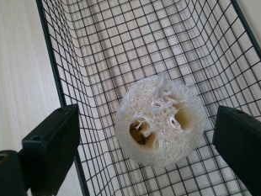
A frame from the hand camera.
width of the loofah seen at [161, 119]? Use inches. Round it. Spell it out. Two inches
